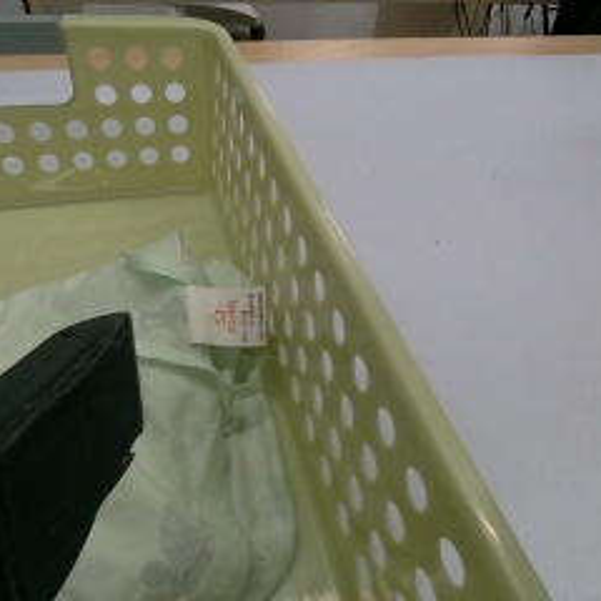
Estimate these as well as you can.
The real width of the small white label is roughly 25 mm.
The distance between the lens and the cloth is 143 mm.
